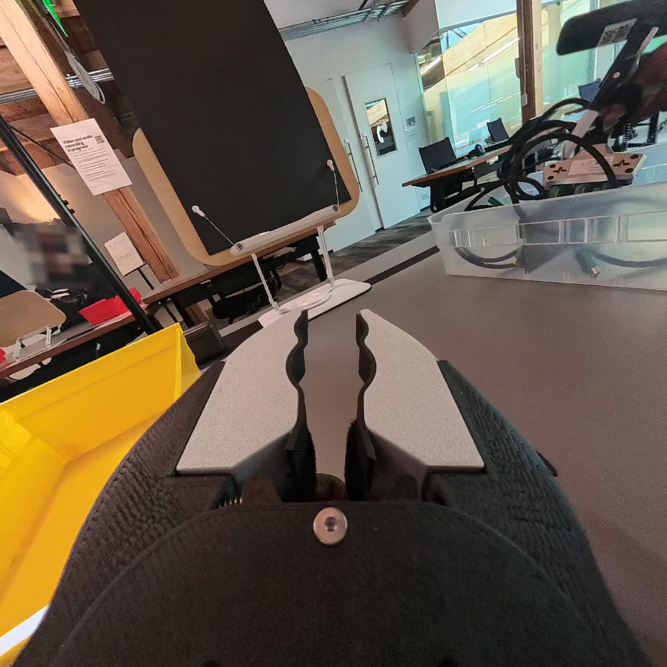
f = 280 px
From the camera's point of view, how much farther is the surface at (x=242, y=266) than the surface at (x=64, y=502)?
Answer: 144 centimeters.
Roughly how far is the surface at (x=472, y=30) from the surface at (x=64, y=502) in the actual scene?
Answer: 666 centimeters.
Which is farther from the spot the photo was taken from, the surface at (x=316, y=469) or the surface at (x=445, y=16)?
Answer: The surface at (x=445, y=16).
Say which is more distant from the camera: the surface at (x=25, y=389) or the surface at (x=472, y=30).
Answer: The surface at (x=472, y=30).
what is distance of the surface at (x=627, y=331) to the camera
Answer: 24 centimeters.
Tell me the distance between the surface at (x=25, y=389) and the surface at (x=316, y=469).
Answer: 202 centimeters.
